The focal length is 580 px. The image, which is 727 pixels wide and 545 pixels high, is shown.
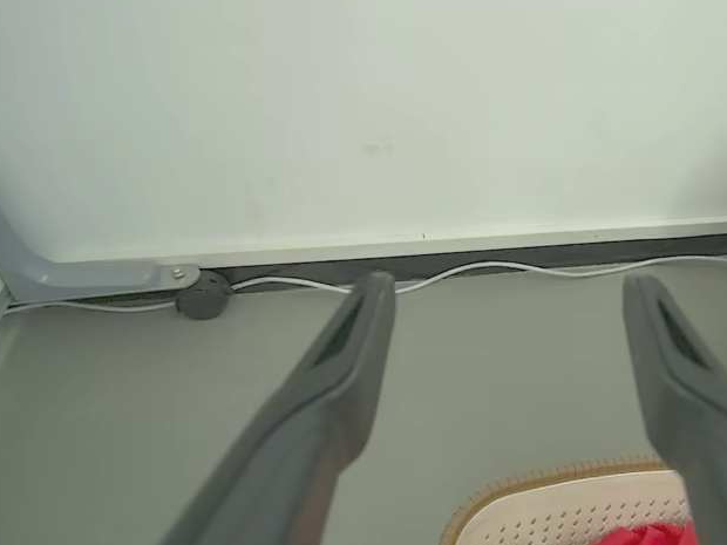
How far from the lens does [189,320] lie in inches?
28.49

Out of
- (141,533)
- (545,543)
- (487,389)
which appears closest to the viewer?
(545,543)

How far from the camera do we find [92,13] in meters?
0.543

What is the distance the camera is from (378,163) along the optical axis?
0.670 m

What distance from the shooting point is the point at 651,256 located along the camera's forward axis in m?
0.756

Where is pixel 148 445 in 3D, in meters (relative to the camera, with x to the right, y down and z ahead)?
(-0.197, 0.163, 0.592)

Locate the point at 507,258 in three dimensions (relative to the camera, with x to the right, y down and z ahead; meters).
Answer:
(0.194, -0.019, 0.761)

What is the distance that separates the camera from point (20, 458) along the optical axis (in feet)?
1.886

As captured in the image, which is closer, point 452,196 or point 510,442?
point 510,442

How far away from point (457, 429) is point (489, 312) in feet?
0.599

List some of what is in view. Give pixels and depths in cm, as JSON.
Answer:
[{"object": "basket", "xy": [513, 525], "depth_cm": 40.2}]

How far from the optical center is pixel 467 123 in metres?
0.637

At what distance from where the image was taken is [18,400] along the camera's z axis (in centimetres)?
62.3

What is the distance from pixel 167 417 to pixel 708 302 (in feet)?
2.147

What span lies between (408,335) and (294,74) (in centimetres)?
32.0

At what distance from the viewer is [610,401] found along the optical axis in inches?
23.79

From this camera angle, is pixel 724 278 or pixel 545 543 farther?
pixel 724 278

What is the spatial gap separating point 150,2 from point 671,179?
1.987 feet
